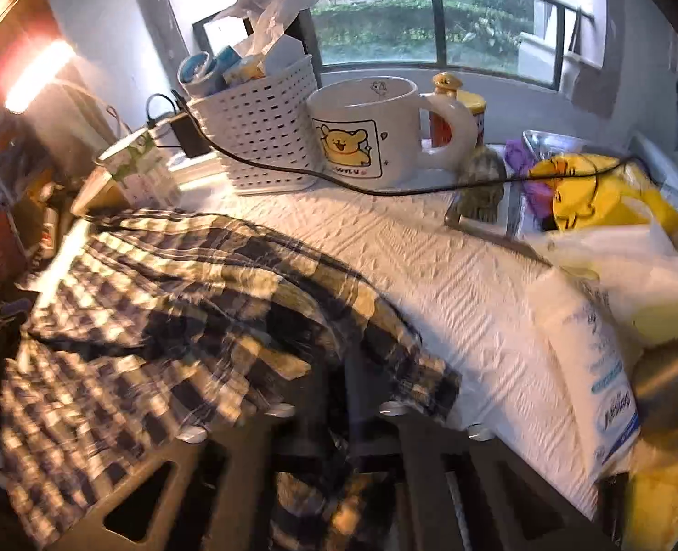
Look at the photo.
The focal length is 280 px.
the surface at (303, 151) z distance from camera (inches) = 9.0
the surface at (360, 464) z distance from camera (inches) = 2.5
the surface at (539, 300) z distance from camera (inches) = 5.1
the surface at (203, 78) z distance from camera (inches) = 6.5
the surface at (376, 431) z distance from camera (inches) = 2.8
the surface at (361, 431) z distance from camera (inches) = 2.8
